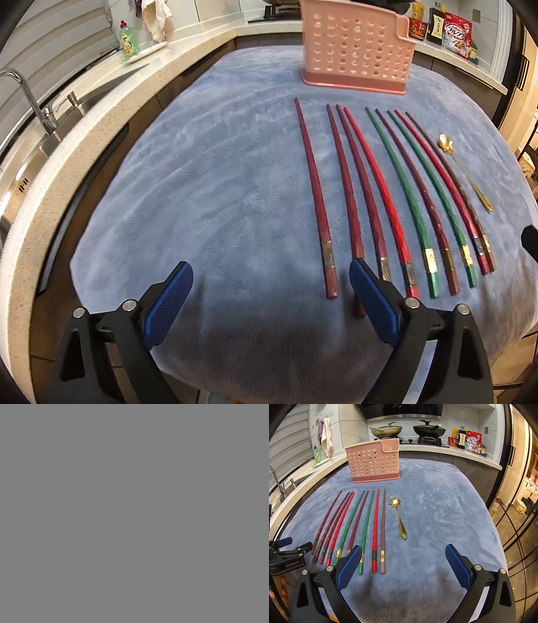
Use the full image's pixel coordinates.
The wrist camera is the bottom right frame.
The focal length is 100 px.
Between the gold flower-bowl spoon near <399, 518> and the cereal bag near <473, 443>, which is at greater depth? cereal bag
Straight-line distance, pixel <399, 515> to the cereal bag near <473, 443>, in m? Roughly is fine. 1.12
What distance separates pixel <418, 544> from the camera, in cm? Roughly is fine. 18
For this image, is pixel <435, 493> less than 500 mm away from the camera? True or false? true
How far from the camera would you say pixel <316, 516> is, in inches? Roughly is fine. 9
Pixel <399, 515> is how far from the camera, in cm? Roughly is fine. 23
